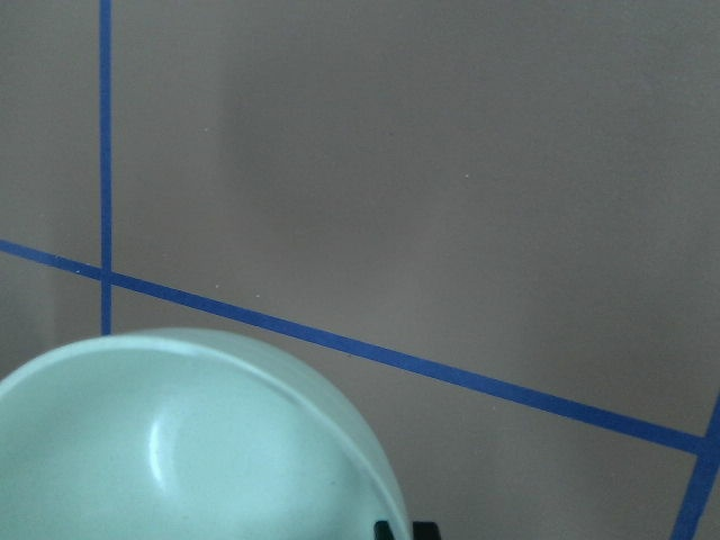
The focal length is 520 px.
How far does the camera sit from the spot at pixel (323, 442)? ~0.185m.
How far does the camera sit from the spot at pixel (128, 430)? ~0.185m.
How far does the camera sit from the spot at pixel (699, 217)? ~0.239m.
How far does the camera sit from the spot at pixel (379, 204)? ~0.296m.
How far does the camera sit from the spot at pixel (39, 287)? ~0.417m.
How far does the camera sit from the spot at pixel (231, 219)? ~0.337m.
